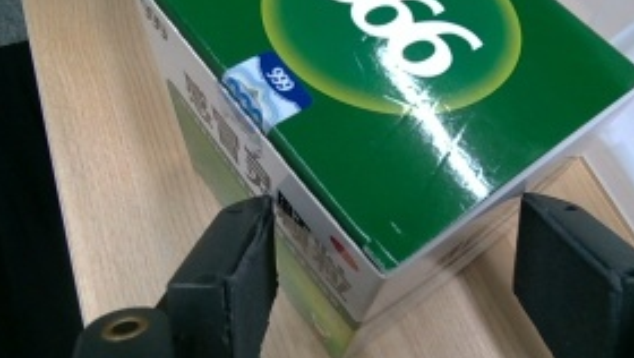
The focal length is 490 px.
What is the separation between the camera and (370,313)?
80 mm

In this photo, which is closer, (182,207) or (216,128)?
(216,128)

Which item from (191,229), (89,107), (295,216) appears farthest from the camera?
(89,107)

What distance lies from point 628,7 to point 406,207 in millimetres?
226

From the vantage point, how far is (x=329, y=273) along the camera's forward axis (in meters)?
0.082

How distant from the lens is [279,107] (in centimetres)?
8.9

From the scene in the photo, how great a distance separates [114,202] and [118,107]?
38 mm

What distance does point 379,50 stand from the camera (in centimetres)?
9.6

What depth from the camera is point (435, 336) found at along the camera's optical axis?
0.146m

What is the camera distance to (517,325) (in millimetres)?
148

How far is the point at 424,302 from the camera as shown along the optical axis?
5.93 inches

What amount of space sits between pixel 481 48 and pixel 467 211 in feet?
0.143

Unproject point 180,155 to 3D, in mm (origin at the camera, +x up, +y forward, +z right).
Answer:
(8, 172, -46)

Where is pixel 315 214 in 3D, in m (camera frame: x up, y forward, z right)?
(-0.005, 0.072, 0.000)

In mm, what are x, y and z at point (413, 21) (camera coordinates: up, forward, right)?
(32, 101, 20)

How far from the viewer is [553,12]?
9.4cm

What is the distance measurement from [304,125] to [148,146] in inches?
4.28

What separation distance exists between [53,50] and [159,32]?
0.408ft

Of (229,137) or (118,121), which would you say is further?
(118,121)

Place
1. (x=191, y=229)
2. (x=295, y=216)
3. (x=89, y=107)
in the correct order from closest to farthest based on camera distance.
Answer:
1. (x=295, y=216)
2. (x=191, y=229)
3. (x=89, y=107)

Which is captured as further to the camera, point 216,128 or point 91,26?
point 91,26

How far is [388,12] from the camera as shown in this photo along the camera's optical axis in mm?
101

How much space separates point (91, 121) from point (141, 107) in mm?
17
